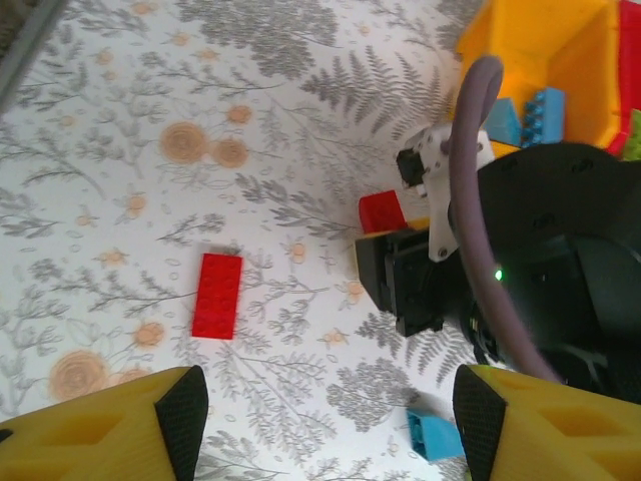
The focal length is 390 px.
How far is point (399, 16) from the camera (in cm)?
40.9
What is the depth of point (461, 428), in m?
0.09
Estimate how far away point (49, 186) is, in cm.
31.2
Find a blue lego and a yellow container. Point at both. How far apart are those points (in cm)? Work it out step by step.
Blue lego: pixel (435, 436), depth ≈ 28.5 cm
Yellow container: pixel (559, 44), depth ≈ 40.1 cm
Difference in the image plane ≈ 38.4 cm
Depth difference = 40.1 - 28.5 = 11.6 cm
Straight-line distance = sqrt(difference in the image plane^2 + depth difference^2) = sqrt(38.4^2 + 11.6^2) = 40.1 cm
